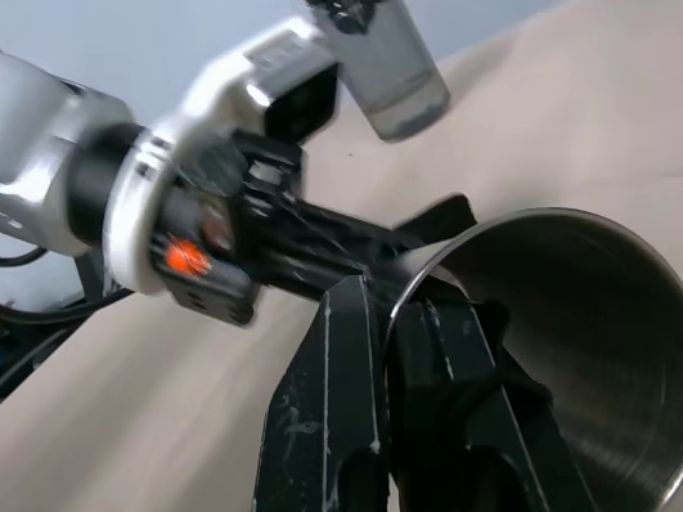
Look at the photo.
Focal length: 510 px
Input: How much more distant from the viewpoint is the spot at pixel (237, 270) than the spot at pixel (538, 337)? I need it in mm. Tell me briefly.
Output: Looks like 48 millimetres.
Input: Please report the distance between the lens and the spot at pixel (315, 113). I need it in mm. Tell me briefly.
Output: It's 200 millimetres away.
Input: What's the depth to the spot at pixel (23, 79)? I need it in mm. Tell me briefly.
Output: It's 178 millimetres away.
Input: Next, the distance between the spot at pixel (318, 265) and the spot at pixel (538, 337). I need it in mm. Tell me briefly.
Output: The distance is about 69 millimetres.
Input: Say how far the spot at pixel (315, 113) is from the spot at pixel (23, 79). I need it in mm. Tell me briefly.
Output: Straight line: 110 millimetres.
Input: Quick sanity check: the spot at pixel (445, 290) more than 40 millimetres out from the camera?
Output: Yes
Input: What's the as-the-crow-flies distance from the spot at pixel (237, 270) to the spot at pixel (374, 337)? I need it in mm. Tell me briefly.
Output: Straight line: 103 millimetres.
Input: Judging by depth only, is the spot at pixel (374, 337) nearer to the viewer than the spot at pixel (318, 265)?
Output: Yes
